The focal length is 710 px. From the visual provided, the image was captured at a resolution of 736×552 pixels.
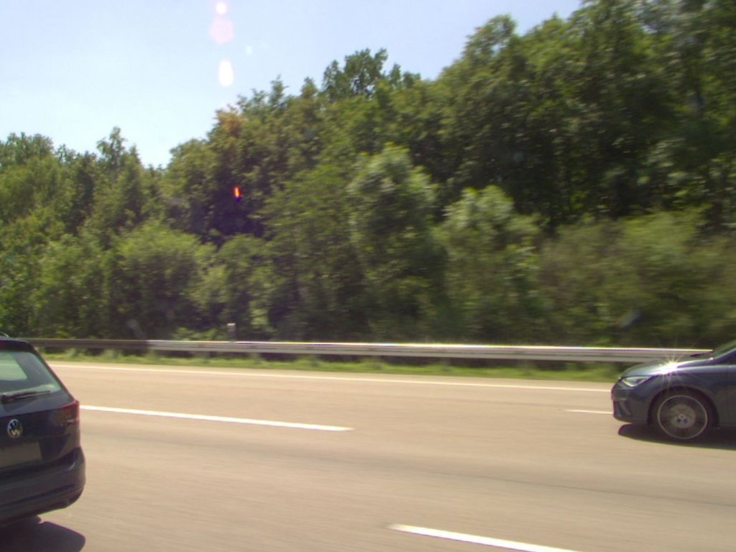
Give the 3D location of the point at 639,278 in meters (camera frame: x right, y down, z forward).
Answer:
(8.45, 0.12, 24.44)

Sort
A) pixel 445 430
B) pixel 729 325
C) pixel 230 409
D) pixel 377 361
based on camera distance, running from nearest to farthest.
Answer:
1. pixel 445 430
2. pixel 230 409
3. pixel 729 325
4. pixel 377 361

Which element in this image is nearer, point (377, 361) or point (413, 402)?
point (413, 402)

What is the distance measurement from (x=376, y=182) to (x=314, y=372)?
8213mm

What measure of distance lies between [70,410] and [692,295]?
21179 millimetres

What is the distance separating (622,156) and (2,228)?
143 feet

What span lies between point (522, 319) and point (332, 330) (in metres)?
6.41

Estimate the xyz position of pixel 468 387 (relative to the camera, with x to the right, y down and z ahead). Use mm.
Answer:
(2151, 2371, 16111)

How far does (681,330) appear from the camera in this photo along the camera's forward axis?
2204 centimetres

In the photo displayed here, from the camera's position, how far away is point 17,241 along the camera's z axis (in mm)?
45774

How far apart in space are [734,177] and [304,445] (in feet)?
112

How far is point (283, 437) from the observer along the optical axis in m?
8.94

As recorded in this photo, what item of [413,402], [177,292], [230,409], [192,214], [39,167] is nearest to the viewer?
[230,409]

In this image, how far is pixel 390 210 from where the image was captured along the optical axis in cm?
2516

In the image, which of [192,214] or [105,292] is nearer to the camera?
[105,292]

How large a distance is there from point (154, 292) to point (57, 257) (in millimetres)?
6727

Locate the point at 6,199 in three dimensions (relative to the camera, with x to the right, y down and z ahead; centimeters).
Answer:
(-3042, -639, 5596)

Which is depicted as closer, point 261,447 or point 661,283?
point 261,447

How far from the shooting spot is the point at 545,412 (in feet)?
38.7

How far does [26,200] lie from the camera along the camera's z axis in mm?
57313

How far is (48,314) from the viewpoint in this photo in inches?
1275

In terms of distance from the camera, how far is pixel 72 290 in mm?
31627

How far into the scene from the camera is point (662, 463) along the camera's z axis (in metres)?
7.94
